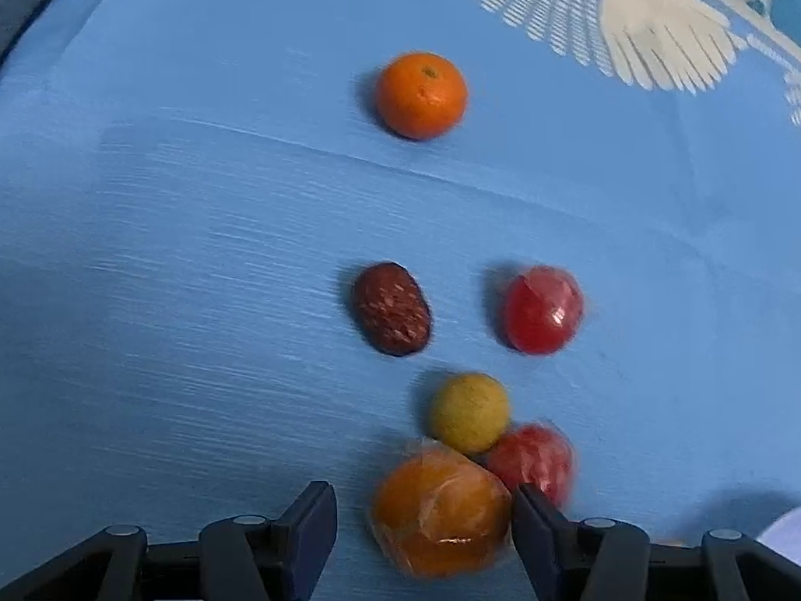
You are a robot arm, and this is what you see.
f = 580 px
Estimate the distance from the camera to the red fruit at x=546, y=296. Answer in a sentence.
Answer:
The red fruit at x=546, y=296 appears at a camera distance of 8.0 inches.
Not the length, the width: how wide is the red fruit at x=546, y=296? Answer in a sentence.
Answer:
Side to side, the width of the red fruit at x=546, y=296 is about 1.2 inches.
Tell me the distance between the camera and the yellow fruit at x=472, y=405. Answer in a sentence.
Answer:
Measured from the camera, the yellow fruit at x=472, y=405 is 7.2 inches away.
distance from the red fruit at x=546, y=296 to the yellow fruit at x=472, y=405? Answer in a sentence.
Answer:
distance from the red fruit at x=546, y=296 to the yellow fruit at x=472, y=405 is roughly 2.0 inches
